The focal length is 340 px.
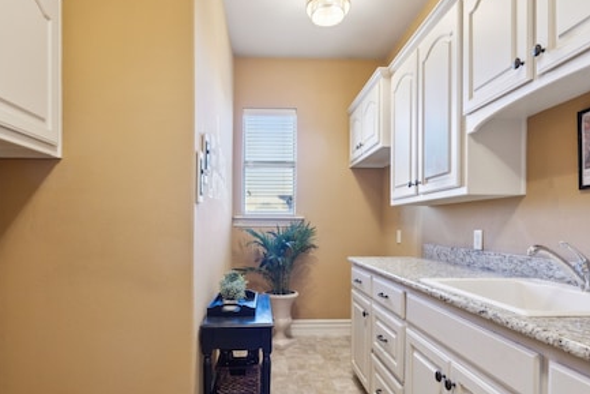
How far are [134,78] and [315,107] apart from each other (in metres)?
2.49

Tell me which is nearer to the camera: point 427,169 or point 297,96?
point 427,169

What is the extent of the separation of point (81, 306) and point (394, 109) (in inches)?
95.1

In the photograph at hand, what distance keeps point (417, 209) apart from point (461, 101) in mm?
1279

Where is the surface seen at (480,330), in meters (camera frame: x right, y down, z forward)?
(0.58, 0.42, 1.09)

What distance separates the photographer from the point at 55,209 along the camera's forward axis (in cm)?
152

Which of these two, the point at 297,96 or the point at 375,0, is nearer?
the point at 375,0

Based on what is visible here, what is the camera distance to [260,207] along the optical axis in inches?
150

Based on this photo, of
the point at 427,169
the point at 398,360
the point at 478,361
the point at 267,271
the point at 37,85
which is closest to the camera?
the point at 478,361

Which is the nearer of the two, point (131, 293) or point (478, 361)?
point (478, 361)

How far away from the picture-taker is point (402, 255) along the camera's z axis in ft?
10.5

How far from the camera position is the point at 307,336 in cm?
357

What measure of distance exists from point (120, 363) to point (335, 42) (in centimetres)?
333

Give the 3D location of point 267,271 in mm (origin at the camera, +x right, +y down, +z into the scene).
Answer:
(-294, 789, 3510)

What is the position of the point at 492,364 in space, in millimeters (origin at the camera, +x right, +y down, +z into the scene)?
(584, 502, 1019)

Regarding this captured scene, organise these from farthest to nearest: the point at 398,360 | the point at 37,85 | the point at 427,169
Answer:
1. the point at 427,169
2. the point at 398,360
3. the point at 37,85

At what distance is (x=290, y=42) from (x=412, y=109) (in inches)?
67.9

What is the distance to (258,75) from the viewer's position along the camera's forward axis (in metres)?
3.85

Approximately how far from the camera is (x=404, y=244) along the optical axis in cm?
319

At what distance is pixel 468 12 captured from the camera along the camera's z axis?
1.81m

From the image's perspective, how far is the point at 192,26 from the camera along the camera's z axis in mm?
1677

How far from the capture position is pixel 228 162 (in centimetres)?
328

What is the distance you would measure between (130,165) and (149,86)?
38 centimetres
